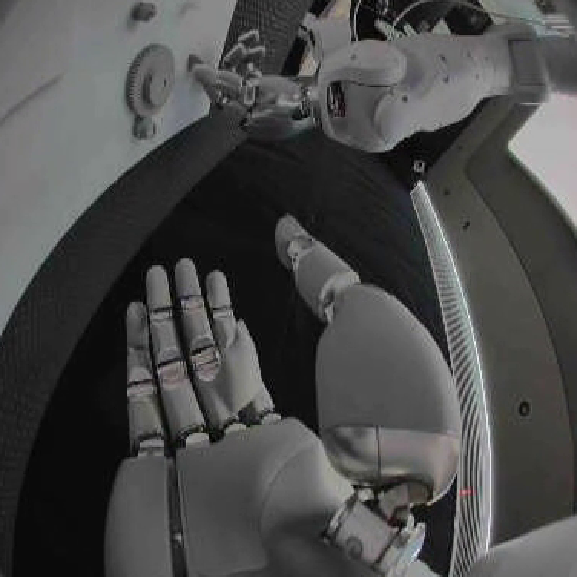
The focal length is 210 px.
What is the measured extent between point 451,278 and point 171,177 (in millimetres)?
1674

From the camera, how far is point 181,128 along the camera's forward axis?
9.56 inches

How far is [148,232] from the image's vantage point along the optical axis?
0.938ft

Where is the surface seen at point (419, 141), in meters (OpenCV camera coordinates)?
(1.746, -1.576, 2.191)

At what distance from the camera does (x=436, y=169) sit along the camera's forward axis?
218.1cm

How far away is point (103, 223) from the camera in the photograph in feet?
0.579

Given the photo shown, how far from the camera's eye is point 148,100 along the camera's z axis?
0.138 m

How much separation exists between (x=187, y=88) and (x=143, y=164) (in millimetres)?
99

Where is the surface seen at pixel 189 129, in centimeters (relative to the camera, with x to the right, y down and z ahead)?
(-15.4, -20.4, 26.9)

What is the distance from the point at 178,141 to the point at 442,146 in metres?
3.213

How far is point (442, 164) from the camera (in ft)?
6.822

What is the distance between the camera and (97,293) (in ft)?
0.682

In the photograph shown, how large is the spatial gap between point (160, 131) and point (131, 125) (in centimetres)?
5.7

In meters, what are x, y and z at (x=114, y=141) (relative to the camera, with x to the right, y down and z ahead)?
(-0.167, -0.117, 0.138)

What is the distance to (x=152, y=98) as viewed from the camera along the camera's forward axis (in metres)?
0.138

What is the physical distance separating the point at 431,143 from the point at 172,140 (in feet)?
10.344

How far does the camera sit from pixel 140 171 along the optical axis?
0.206 meters
